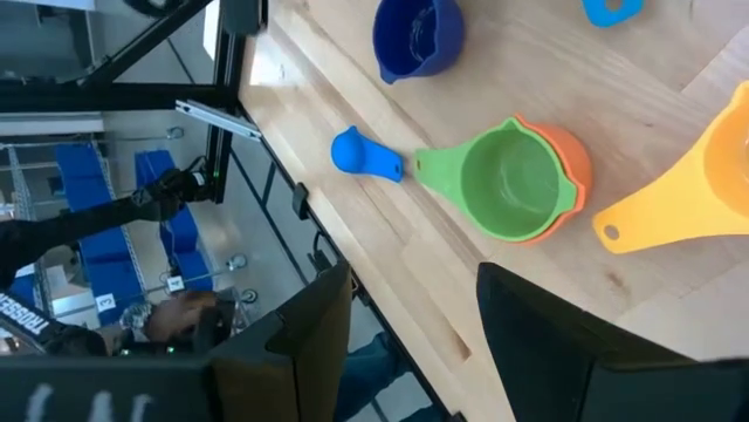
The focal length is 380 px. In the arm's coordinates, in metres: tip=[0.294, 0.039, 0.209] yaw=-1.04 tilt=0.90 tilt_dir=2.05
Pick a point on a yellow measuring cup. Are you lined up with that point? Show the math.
Yellow measuring cup: at (691, 205)
Where the gripper would land, going straight down: (638, 185)
Error right in the image: about 0.026 m
Error up in the image: about -0.005 m
Image right, in the arm's axes = (cos(yaw), sin(yaw)) = (cos(-1.04), sin(-1.04)) = (0.506, -0.862)
Image up, in the arm's axes = (-sin(yaw), cos(yaw)) = (0.862, 0.506)
Move = error right * image right + error up * image up = 0.026 * (0.506, -0.862) + (-0.005) * (0.862, 0.506) = (0.009, -0.025) m
Goal = tip + move = (0.294, 0.039) + (0.009, -0.025) = (0.303, 0.014) m
Length of the move = sqrt(0.009^2 + (-0.025)^2) = 0.027 m
Lined up (within 0.02 m)? 0.027 >= 0.02, so no
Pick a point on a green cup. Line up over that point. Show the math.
Green cup: at (497, 175)
Where the gripper would land, going straight down: (638, 185)
Error right in the image: about -0.100 m
Error up in the image: about -0.013 m, after correcting for the viewing angle (in raw pixels, the point is above the landing spot)
Image right, in the arm's axes = (cos(yaw), sin(yaw)) = (cos(-1.04), sin(-1.04)) = (0.506, -0.862)
Image up, in the arm's axes = (-sin(yaw), cos(yaw)) = (0.862, 0.506)
Move = error right * image right + error up * image up = -0.100 * (0.506, -0.862) + (-0.013) * (0.862, 0.506) = (-0.062, 0.080) m
Goal = tip + move = (0.294, 0.039) + (-0.062, 0.080) = (0.232, 0.119) m
Length of the move = sqrt((-0.062)^2 + 0.080^2) = 0.101 m
Already lined up (within 0.02 m)? 0.101 >= 0.02, so no
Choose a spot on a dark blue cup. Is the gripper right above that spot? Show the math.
Dark blue cup: at (419, 31)
Where the gripper would land, going straight down: (638, 185)
Error right in the image: about -0.207 m
Error up in the image: about 0.103 m
Image right, in the arm's axes = (cos(yaw), sin(yaw)) = (cos(-1.04), sin(-1.04)) = (0.506, -0.862)
Image up, in the arm's axes = (-sin(yaw), cos(yaw)) = (0.862, 0.506)
Move = error right * image right + error up * image up = -0.207 * (0.506, -0.862) + 0.103 * (0.862, 0.506) = (-0.016, 0.231) m
Goal = tip + move = (0.294, 0.039) + (-0.016, 0.231) = (0.278, 0.270) m
Length of the move = sqrt((-0.016)^2 + 0.231^2) = 0.232 m
Lined up (within 0.02 m)? 0.232 >= 0.02, so no
